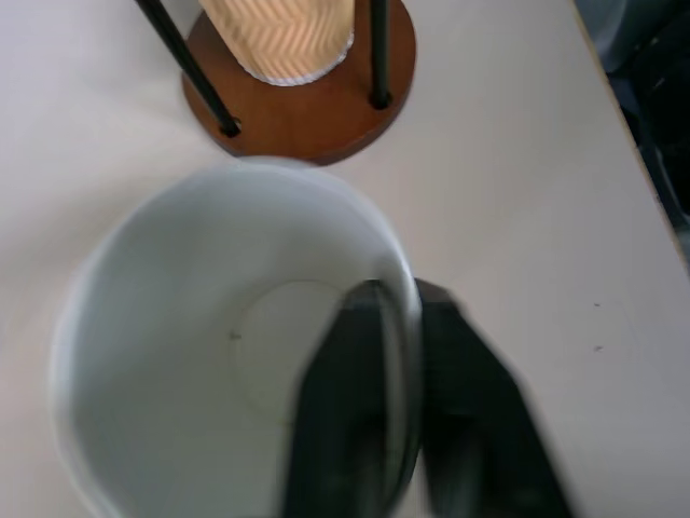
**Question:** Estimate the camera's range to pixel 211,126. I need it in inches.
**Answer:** about 7.5 inches

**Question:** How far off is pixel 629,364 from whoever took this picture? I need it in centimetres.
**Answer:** about 16.0 centimetres

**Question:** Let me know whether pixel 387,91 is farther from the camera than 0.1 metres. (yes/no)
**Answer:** yes

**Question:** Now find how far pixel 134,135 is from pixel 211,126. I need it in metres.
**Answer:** about 0.042 metres

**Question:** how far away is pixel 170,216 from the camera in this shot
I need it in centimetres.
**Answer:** about 8.9 centimetres

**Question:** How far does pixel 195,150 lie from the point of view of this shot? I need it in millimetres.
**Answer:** about 197 millimetres

